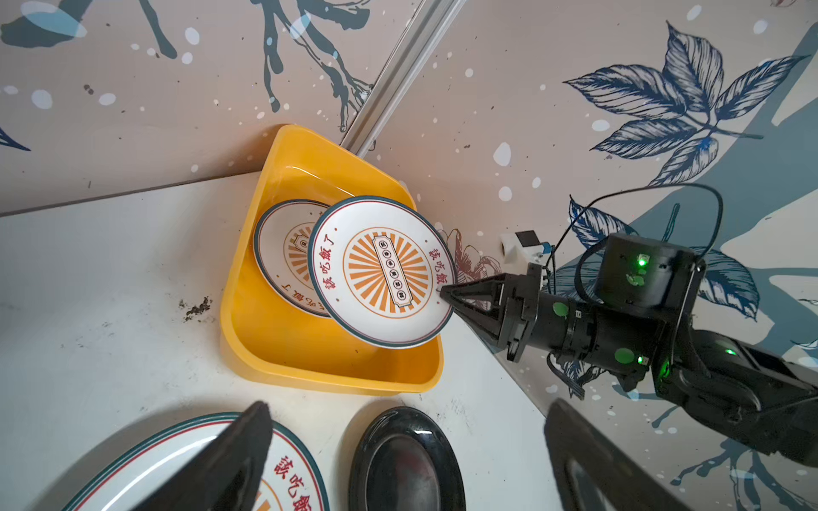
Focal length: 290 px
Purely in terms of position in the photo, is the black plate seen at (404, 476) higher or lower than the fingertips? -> lower
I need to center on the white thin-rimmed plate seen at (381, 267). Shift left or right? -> left
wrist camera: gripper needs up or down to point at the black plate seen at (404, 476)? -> down
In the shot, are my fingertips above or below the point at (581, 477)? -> above
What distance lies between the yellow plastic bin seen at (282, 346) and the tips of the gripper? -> approx. 25.9 cm
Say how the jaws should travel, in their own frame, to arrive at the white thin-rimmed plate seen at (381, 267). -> 2.6 cm to the left, 7.9 cm down and 22.8 cm forward
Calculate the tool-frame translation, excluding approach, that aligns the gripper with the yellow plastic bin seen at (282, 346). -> 13.2 cm to the left and 14.0 cm down
